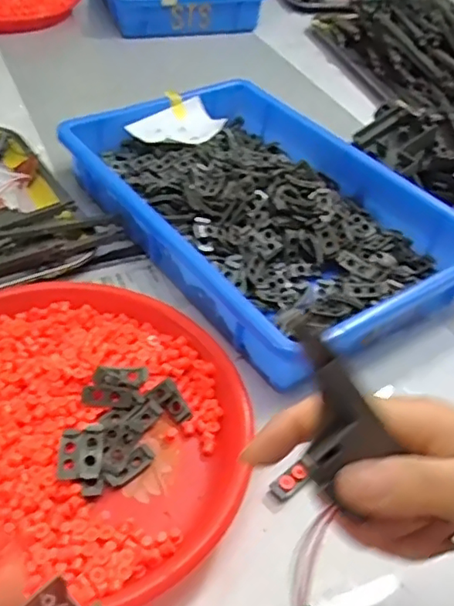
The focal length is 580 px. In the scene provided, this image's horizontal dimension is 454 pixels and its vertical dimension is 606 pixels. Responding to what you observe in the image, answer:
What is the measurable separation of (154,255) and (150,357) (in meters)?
0.121

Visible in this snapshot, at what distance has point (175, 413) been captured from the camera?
0.413m

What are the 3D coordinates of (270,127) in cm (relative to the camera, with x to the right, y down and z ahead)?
(5.0, -20.3, 69.2)

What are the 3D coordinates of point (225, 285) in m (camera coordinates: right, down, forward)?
(-0.001, -0.013, 0.444)

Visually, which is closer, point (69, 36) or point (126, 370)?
point (126, 370)

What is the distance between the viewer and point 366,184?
0.596 m

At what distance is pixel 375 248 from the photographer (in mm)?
560

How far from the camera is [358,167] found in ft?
1.971

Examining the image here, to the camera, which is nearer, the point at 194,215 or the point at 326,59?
the point at 194,215

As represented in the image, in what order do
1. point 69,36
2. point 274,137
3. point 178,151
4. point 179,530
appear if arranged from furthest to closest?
point 69,36 > point 274,137 > point 178,151 > point 179,530

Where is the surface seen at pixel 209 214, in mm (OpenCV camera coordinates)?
(-17, -82, 545)

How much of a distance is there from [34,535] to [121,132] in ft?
1.475

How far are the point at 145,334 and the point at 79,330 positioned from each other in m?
0.052

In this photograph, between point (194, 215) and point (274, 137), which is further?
point (274, 137)

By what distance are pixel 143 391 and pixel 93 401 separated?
37 millimetres

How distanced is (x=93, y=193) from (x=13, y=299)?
17.3 centimetres

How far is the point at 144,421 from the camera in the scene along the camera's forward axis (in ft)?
1.336

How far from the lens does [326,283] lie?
0.536 metres

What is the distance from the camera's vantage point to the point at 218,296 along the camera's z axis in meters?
0.452

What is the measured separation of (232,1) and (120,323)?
2.266 feet

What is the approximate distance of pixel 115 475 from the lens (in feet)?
1.215

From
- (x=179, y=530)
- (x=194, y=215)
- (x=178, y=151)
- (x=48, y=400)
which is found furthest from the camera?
(x=178, y=151)

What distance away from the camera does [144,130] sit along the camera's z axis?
0.640m
